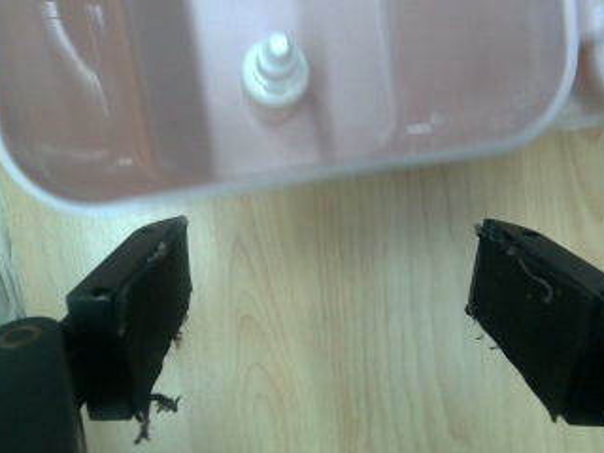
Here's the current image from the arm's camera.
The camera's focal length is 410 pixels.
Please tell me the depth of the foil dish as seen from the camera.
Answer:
The camera can't see the foil dish from here.
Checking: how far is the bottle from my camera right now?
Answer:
About 0.227 m.
